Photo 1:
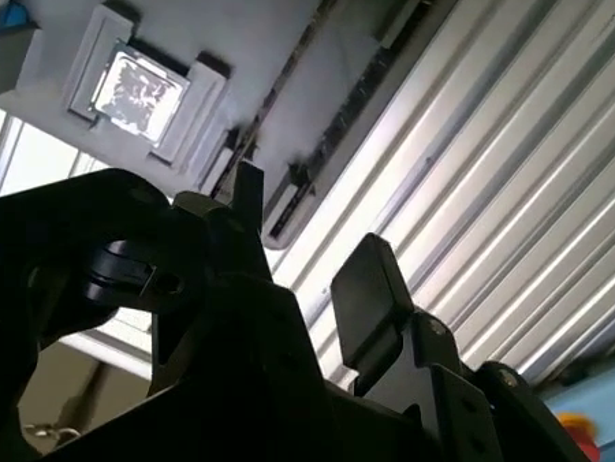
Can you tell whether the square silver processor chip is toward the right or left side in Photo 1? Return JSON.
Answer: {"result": "left"}
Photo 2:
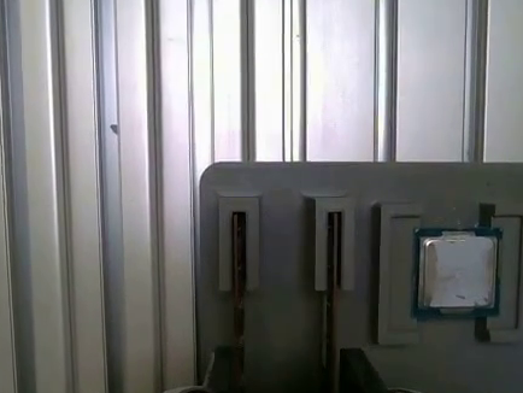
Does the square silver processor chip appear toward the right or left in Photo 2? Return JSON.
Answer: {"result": "right"}
